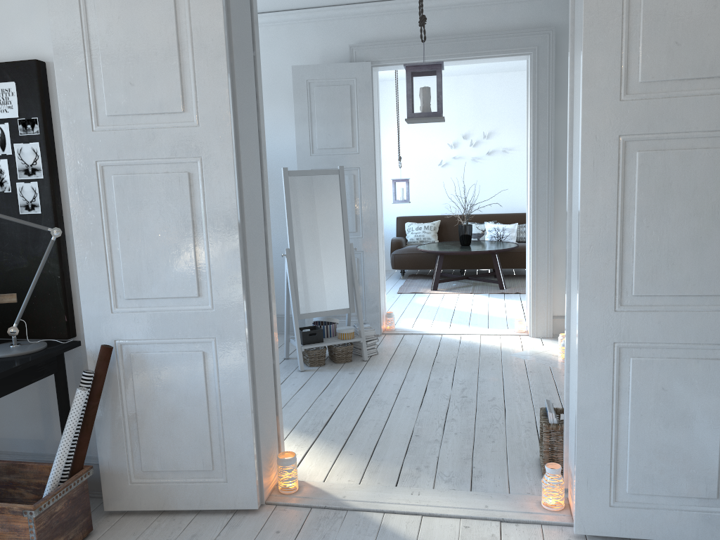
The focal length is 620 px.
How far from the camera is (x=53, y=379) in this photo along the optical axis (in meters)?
2.82

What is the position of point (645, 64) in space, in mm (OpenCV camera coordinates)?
(939, -713, 2048)

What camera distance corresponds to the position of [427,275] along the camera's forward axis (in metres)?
8.92

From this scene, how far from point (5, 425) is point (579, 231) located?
2670 mm

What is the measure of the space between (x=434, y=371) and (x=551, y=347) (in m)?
1.11

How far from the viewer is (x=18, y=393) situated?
287cm

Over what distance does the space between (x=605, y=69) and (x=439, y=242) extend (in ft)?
21.3

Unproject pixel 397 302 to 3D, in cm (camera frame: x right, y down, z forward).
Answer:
(43, 24, 705)

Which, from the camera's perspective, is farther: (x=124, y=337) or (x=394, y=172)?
(x=394, y=172)

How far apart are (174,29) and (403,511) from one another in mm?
2109

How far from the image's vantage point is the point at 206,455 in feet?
8.53

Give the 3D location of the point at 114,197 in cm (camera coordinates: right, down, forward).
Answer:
(-96, -33, 245)

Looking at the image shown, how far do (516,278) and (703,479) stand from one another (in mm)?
6276

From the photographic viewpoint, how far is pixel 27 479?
2.56m

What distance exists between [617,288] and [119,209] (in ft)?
6.21

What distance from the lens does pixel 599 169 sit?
2.13 meters

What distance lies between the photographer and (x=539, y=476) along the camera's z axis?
2.86 meters

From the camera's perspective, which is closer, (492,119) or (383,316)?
(383,316)

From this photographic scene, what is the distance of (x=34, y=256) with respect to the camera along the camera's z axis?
267 cm

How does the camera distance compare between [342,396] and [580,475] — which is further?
[342,396]

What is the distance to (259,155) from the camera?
2670 millimetres

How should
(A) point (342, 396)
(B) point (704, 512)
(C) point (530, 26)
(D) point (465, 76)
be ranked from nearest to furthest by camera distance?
1. (B) point (704, 512)
2. (A) point (342, 396)
3. (C) point (530, 26)
4. (D) point (465, 76)

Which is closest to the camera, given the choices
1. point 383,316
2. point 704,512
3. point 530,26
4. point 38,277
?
point 704,512
